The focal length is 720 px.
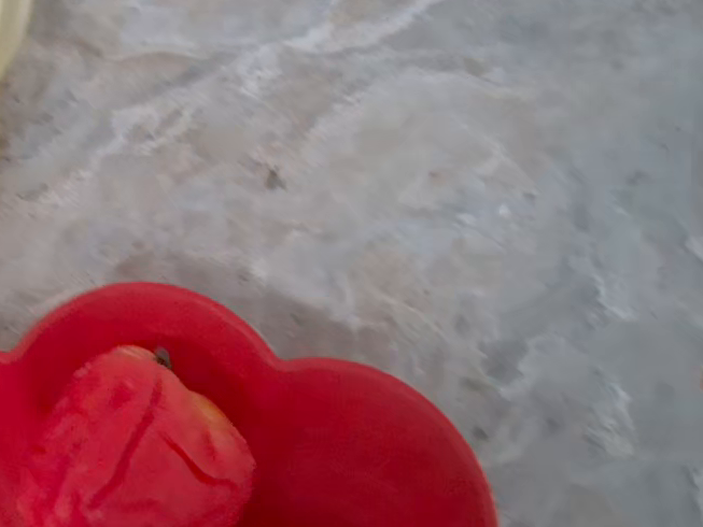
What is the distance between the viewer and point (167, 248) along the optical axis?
301mm

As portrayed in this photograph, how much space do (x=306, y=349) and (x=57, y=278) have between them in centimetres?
10.4

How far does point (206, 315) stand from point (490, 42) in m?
0.198

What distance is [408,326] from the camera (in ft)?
1.047

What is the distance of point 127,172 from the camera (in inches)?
12.17

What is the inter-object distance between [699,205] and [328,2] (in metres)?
0.169

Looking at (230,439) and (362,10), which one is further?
(362,10)

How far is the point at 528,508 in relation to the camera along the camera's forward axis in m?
0.305

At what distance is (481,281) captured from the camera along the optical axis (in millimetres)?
335

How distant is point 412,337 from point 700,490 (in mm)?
111

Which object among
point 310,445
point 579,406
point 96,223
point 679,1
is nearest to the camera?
point 310,445

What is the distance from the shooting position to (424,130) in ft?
1.167

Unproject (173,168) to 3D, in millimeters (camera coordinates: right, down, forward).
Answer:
(-74, -39, 316)

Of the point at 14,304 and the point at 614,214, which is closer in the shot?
the point at 14,304

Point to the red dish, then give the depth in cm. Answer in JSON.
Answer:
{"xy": [412, 489], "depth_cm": 25.4}

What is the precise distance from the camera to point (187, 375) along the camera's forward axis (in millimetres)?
245

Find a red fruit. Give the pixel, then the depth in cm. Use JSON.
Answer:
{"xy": [134, 469], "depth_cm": 19.7}

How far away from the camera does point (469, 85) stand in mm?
370

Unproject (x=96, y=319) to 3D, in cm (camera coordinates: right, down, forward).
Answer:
(-8.2, 1.6, 23.3)
